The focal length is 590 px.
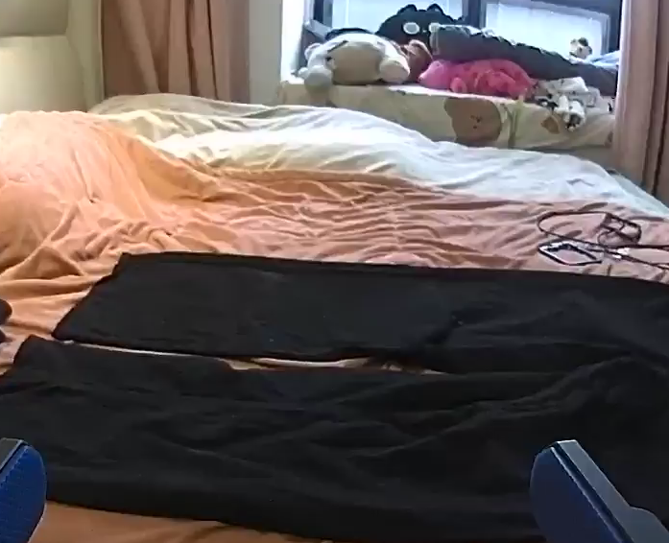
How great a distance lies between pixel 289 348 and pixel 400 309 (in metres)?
0.168

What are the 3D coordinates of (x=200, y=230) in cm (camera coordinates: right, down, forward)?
(-22.3, -6.8, 96.4)

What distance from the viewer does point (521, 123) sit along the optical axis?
73.36 inches

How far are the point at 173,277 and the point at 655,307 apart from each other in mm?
671

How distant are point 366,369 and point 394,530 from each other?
231mm

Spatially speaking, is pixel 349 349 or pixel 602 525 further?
pixel 349 349

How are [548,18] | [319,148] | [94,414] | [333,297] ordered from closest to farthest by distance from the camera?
1. [94,414]
2. [333,297]
3. [319,148]
4. [548,18]

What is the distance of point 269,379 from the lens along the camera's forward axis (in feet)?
1.841

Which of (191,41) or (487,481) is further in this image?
(191,41)

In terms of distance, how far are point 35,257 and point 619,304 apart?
82.3 centimetres

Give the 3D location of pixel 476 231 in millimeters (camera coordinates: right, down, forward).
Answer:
(253, -70, 1029)

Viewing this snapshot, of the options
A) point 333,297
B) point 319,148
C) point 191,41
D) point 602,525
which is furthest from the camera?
point 191,41

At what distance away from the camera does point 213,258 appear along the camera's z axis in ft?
2.729

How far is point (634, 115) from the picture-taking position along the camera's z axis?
5.589ft

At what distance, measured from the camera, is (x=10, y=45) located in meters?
1.294

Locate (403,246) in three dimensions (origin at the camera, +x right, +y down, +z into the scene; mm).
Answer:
(111, -40, 942)

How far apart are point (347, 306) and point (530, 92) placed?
152.6cm

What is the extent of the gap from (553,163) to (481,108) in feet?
1.125

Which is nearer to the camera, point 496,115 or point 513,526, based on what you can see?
point 513,526

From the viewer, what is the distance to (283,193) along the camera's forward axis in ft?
3.877

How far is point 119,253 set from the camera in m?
0.845

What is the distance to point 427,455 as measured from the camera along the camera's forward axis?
1.475 ft

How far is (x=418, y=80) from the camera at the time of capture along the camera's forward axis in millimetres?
2092
